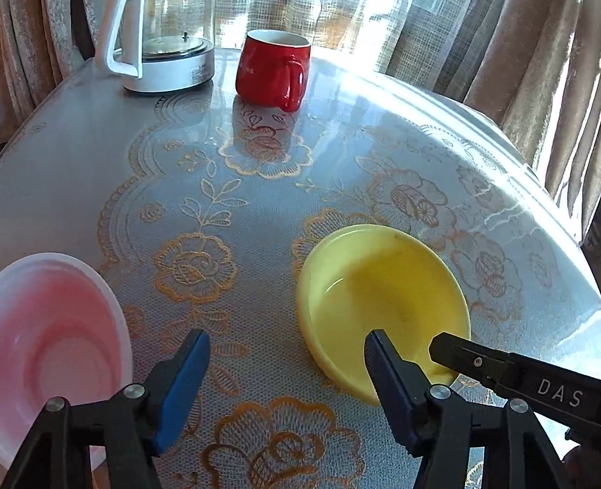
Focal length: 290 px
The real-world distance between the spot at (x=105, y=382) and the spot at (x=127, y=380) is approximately 6.1 cm.
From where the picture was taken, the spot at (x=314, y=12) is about 60.3 cm away.
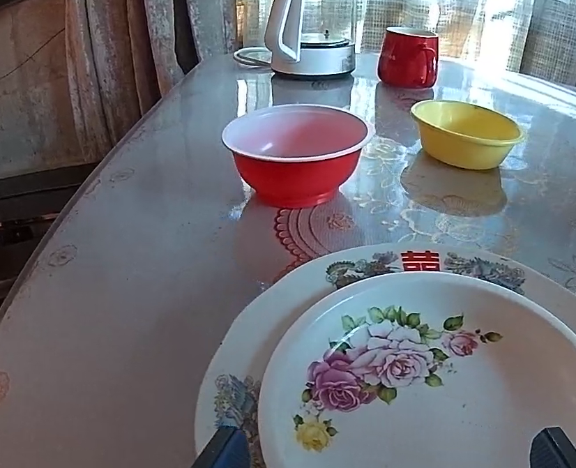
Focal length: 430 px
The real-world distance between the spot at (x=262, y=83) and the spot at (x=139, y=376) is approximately 50.2 cm.
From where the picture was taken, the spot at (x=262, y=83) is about 61.5 cm away.
